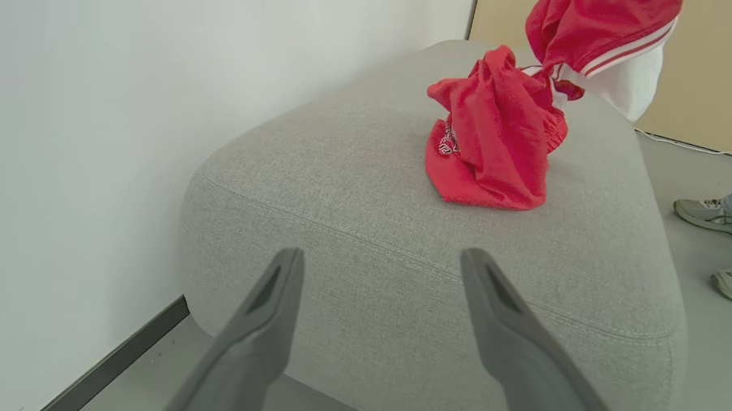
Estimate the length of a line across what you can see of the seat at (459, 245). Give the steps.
Actual span ~ 49.9 cm
Edge pixels: (238, 137), (687, 357)
Span in the image = sqrt((687 - 238)**2 + (357 - 137)**2) = 500 px
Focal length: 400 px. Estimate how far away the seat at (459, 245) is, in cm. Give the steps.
Distance = focal length * actual span / span in the image = 400 * 49.9 / 500 = 39.9 cm
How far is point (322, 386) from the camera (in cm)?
44.1
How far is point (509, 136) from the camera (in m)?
0.361
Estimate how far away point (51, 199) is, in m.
0.395
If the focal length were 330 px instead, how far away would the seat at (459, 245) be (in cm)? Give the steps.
Distance = focal length * actual span / span in the image = 330 * 49.9 / 500 = 32.9 cm
